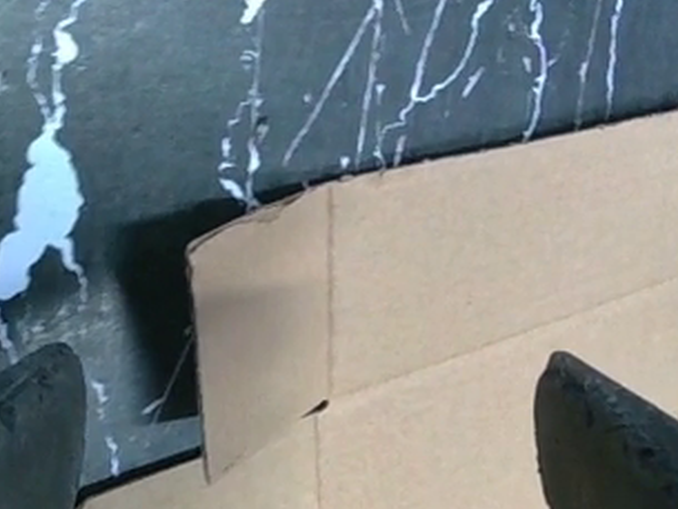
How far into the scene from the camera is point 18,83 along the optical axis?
14.7 centimetres

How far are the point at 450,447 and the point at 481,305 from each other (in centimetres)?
3.5

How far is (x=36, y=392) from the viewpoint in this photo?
12.2 cm

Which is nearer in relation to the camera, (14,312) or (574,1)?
(14,312)

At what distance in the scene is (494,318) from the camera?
22.4 centimetres

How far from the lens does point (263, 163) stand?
0.581 feet

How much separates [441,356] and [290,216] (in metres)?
0.062

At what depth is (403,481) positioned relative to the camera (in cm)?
22.0

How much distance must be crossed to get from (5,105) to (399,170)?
7.9cm

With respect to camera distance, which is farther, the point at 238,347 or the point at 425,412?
the point at 425,412

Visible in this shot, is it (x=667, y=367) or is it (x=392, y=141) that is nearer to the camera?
(x=392, y=141)

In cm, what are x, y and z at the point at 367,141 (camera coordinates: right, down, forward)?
(0.6, -2.2, 19.0)

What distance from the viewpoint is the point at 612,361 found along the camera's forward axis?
0.840 feet

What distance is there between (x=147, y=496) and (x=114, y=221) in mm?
54

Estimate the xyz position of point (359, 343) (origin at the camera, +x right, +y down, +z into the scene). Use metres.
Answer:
(0.004, 0.019, 0.201)

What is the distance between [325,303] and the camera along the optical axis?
189 mm

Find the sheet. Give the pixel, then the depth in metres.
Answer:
[552,312], 0.235 metres

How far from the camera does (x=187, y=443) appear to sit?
0.184 m
